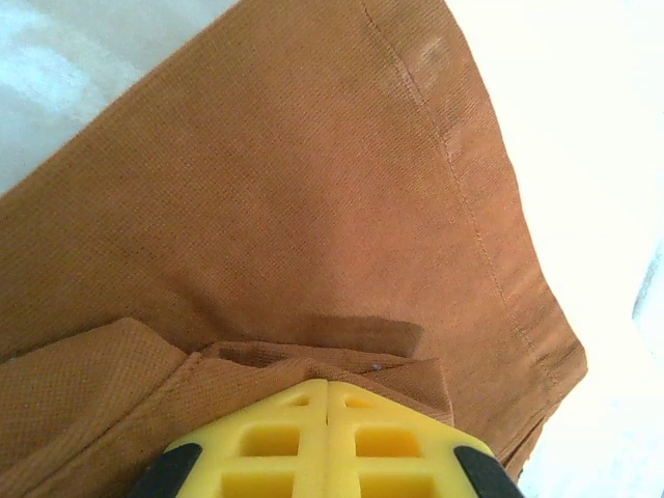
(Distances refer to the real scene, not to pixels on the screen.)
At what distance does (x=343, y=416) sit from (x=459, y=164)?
95 mm

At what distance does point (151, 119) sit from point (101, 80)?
0.020 metres

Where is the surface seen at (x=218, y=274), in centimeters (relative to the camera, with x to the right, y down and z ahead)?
(-2.7, 0.5, 10.2)

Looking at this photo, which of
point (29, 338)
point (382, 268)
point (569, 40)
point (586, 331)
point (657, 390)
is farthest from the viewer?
point (657, 390)

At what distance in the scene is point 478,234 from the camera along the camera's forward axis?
0.483 feet

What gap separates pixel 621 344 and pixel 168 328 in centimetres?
37.3

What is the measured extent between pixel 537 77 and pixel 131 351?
0.706ft

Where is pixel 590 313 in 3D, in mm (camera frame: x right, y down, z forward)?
(188, 43, 285)

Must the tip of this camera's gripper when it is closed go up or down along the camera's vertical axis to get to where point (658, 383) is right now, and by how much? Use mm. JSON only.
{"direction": "down", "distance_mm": 100}

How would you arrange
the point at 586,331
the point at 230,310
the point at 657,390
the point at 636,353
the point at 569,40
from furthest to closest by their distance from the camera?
the point at 657,390, the point at 636,353, the point at 586,331, the point at 569,40, the point at 230,310

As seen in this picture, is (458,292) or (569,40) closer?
(458,292)

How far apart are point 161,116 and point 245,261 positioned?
39 mm

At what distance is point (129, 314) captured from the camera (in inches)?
3.66

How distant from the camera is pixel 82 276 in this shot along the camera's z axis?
87 mm

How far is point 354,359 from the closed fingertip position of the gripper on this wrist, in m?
0.025

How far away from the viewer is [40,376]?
73 mm

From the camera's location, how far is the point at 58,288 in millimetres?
85

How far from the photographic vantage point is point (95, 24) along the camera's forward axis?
0.307 ft

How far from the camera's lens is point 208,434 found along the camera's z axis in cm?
6.8

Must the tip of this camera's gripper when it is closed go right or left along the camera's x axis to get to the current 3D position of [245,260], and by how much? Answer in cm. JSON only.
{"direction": "left", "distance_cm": 2.1}

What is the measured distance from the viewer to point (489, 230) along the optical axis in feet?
0.492

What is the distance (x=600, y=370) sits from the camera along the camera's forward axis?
1.032 feet

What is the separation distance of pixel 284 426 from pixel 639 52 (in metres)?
0.325

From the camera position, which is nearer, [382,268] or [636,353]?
[382,268]

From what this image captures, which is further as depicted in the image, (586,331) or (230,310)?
(586,331)

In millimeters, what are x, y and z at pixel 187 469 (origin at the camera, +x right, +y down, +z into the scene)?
(-20, 31, 58)

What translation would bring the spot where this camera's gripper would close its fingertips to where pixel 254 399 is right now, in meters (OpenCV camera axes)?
(-0.015, -0.004, -0.011)
